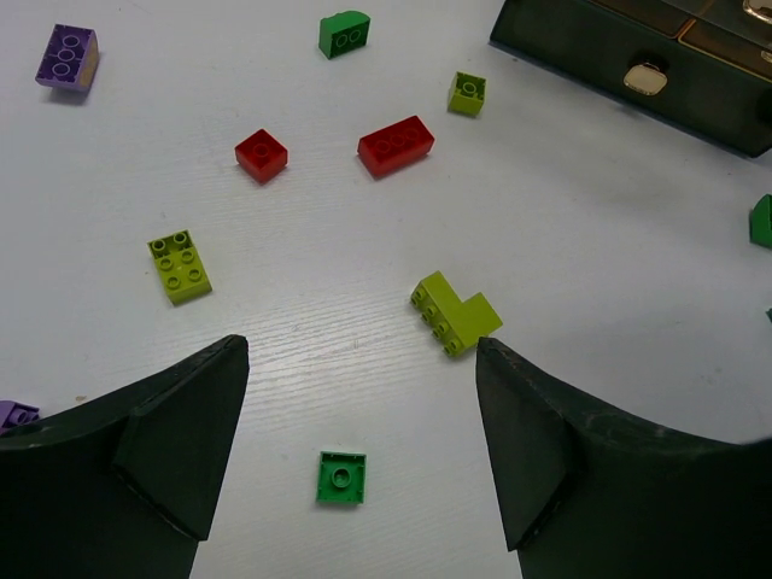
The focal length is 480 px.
> If someone said the small green lego seen at (340, 477) is to the right of the lime L-shaped lego seen at (457, 311) in this photo, would they be wrong?
Yes.
> In a copy of this image mirrored top-to-bottom, is the small green lego seen at (340, 477) to the right or left of the flat lime brick seen at (179, 267)?
Right.
> In a left-right mirrored copy of the photo, which side of the lime L-shaped lego seen at (457, 311) is the flat lime brick seen at (179, 267) on, left or right?
Right.
> If the items were numbered upward starting from the bottom of the picture, which of the lime L-shaped lego seen at (457, 311) or the small green lego seen at (340, 477) gets the larger number?
The lime L-shaped lego.
